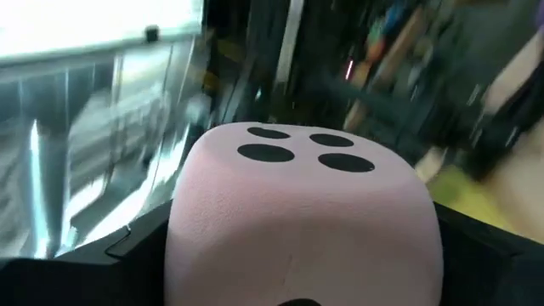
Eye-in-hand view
Query: distance from camera to the surface at column 49, row 103 (metres)?
Result: 1.80
Query: How much farther off is the surface at column 400, row 121 than the surface at column 184, row 222 (metres)?
Result: 0.43
Query: depth of the surface at column 86, row 30
Report lengths in metres.
Result: 1.53
Query: Estimate the distance between the camera and the surface at column 143, row 172. Report lengths in metres.
Result: 4.19
Query: What is the Euclidean distance between the surface at column 49, row 103 and the surface at column 143, row 172 (metres)?
Result: 2.53
Query: Depth ordering question: the surface at column 115, row 143 in front of the surface at column 184, row 23 relative to the camera? (yes/no)
Result: no
Query: If you stretched a string from the surface at column 86, row 30 straight to the surface at column 184, row 222, how long would it be (metres)?
Result: 1.93
Query: Measure the surface at column 115, row 143 to the surface at column 400, row 121, straight line. Report lengths in metres.
Result: 3.81
